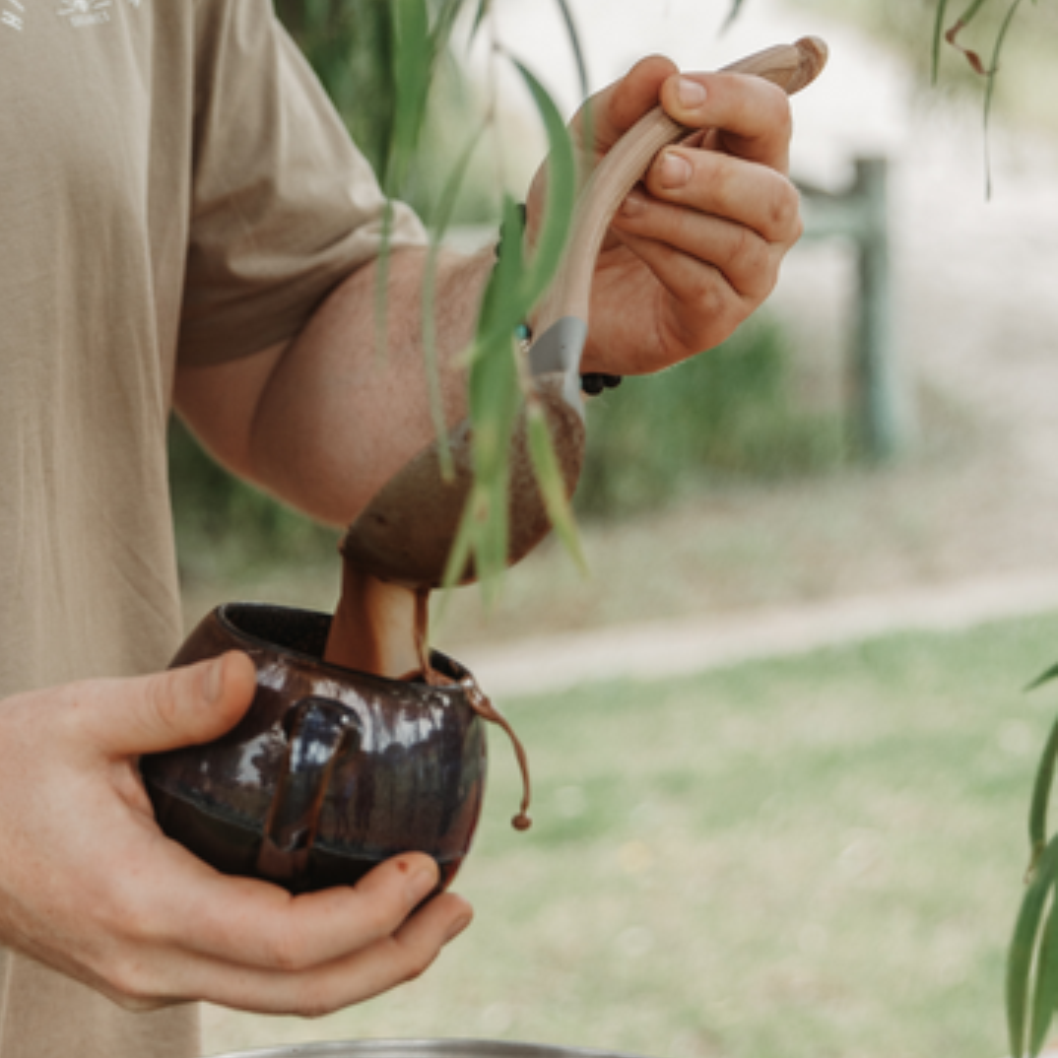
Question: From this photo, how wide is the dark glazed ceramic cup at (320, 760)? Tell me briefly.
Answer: The breadth of the dark glazed ceramic cup at (320, 760) is about 10.3 cm.

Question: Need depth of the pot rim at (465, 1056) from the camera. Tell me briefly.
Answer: From where the picture was taken, the pot rim at (465, 1056) is about 93.1 cm away.

